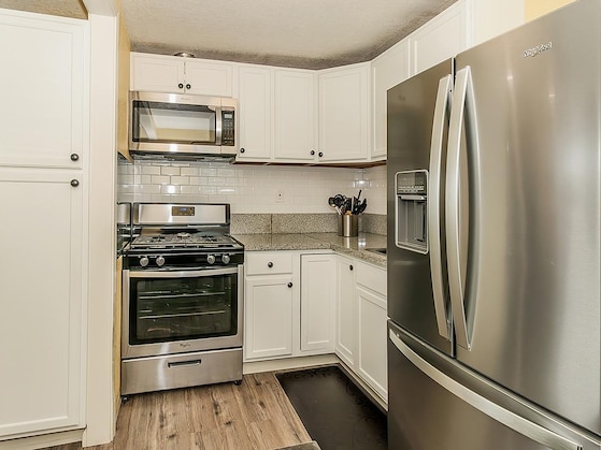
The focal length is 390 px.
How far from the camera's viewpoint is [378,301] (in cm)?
212

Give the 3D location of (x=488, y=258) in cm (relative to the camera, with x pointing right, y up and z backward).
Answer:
(53, -9, -112)

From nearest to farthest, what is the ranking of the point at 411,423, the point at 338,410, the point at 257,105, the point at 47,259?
1. the point at 411,423
2. the point at 47,259
3. the point at 338,410
4. the point at 257,105

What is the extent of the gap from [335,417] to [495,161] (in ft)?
5.39

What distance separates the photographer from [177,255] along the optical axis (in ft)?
7.66

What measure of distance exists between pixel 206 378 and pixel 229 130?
1.61 m

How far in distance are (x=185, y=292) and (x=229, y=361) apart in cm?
52

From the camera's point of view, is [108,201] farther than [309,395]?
No

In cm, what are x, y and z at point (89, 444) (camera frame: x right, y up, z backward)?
(-102, -106, -188)

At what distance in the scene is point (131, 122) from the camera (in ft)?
8.15

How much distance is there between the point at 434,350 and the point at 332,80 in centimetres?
215

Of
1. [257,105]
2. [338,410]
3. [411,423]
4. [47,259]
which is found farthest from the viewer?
[257,105]

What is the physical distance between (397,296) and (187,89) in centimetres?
199

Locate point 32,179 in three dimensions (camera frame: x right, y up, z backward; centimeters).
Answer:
(-123, 21, -178)

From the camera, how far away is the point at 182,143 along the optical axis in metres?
2.60

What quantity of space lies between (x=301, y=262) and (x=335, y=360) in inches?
29.9

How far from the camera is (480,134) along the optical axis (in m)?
1.15

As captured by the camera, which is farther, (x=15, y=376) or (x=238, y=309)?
(x=238, y=309)

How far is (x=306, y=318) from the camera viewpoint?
106 inches

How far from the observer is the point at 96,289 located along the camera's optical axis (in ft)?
6.17

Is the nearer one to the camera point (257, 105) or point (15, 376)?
point (15, 376)

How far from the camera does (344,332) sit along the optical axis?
260 centimetres

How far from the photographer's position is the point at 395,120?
5.31 feet
